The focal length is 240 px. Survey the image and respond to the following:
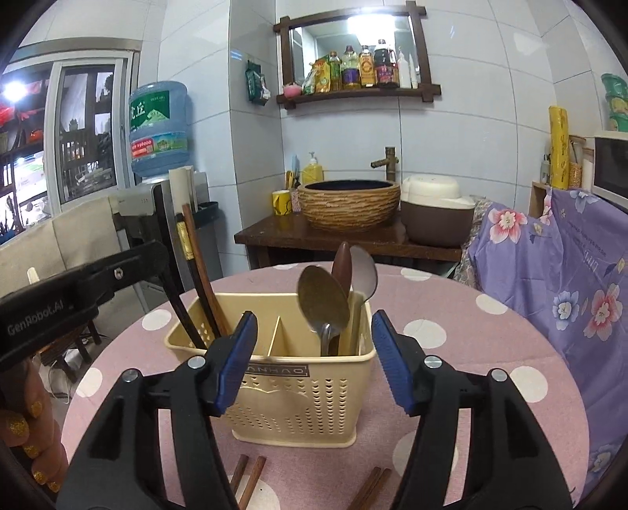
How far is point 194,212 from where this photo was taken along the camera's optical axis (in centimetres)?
75.3

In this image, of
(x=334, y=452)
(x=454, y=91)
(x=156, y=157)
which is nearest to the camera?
(x=334, y=452)

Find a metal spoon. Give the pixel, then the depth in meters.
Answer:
(322, 302), 0.169 meters

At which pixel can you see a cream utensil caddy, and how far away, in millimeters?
[298, 396], 142 millimeters

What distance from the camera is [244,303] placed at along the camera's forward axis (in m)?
0.194

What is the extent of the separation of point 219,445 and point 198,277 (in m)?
0.188

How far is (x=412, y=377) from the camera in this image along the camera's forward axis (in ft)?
0.228

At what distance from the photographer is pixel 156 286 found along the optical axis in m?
0.862

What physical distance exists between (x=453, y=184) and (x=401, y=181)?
48.8 cm

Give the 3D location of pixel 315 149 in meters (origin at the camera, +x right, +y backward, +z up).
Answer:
(0.005, -1.103, 0.507)

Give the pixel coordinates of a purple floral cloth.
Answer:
(569, 294)

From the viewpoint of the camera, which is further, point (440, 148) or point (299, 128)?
point (299, 128)

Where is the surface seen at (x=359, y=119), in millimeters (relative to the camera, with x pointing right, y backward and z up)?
(206, -976, 617)

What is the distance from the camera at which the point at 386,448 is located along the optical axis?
0.176 m

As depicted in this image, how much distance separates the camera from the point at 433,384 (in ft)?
0.206

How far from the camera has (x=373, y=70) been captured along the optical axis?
2.567 ft

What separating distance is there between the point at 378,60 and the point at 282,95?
488 millimetres

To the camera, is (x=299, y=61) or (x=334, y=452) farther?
(x=299, y=61)

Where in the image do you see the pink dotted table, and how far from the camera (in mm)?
(491, 353), 262 mm

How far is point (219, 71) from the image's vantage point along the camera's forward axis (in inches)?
27.22

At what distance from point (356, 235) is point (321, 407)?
64.4cm
